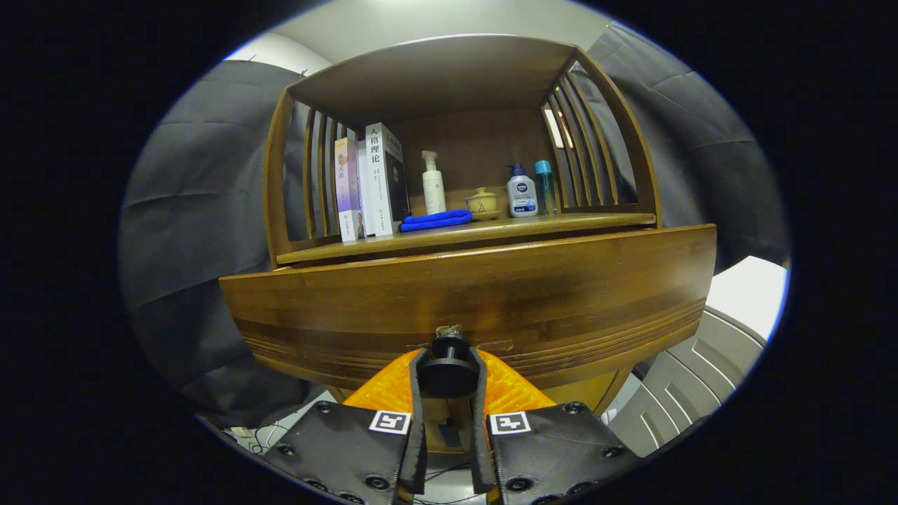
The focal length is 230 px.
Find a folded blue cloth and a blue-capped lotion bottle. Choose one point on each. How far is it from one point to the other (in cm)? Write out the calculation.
Folded blue cloth: at (436, 219), depth ~ 42.6 cm
Blue-capped lotion bottle: at (521, 192), depth ~ 46.4 cm
Gap in the image plane ~ 19.7 cm
Depth gap = 46.4 - 42.6 = 3.8 cm
Straight-line distance = sqrt(gap in the image plane**2 + depth gap**2) = sqrt(19.7**2 + 3.8**2) = 20.1 cm
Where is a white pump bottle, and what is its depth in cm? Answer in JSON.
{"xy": [433, 185], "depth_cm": 46.6}
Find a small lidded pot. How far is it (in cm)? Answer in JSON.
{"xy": [481, 203], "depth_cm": 47.8}
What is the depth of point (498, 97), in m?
0.430
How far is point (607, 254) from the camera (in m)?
0.144
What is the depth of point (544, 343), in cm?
16.7
